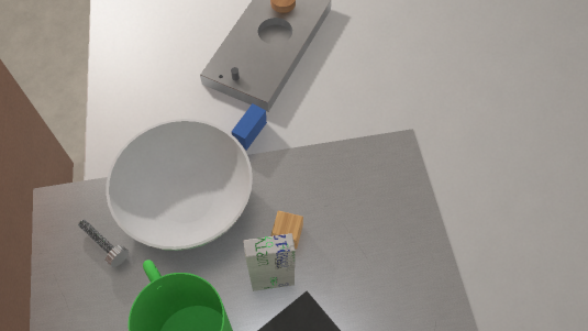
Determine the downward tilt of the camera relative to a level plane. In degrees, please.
62 degrees
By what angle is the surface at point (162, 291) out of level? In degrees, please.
90 degrees
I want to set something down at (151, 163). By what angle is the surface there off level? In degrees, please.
43 degrees
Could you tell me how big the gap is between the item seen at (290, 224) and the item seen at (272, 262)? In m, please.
0.024 m
